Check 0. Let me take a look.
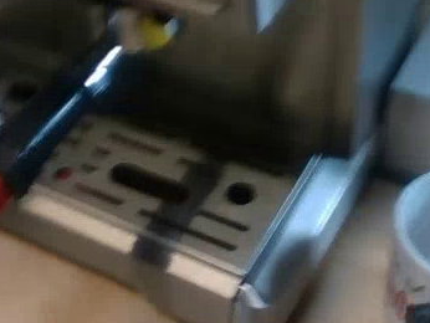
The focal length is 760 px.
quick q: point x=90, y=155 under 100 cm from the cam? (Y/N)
Y
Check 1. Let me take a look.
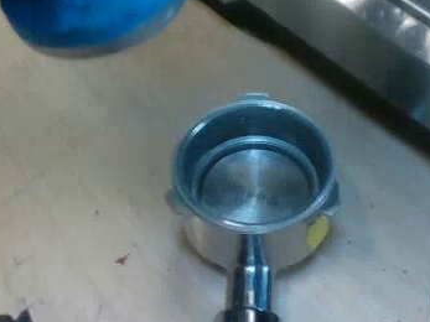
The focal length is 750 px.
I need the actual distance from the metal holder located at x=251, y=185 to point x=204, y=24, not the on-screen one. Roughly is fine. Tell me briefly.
Looks like 10 cm.
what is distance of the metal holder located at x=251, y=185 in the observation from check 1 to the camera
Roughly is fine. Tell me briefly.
The metal holder located at x=251, y=185 in the observation from check 1 sits about 29 cm away.
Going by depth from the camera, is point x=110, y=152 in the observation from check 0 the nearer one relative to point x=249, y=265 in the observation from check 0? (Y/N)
N
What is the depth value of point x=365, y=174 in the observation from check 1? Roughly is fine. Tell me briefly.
Roughly 32 cm from the viewpoint.
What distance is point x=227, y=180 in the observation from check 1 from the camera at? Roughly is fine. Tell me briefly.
I'd say 29 cm.
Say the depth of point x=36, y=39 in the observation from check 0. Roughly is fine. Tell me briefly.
It's about 56 cm away.
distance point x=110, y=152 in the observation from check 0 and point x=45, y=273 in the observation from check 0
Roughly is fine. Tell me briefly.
Somewhere around 9 cm.
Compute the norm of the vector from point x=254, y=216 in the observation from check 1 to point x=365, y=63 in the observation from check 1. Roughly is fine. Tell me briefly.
Estimated: 8 cm.
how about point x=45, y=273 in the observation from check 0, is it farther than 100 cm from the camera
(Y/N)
N
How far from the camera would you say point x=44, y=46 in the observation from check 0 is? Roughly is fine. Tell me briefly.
Its depth is about 56 cm.
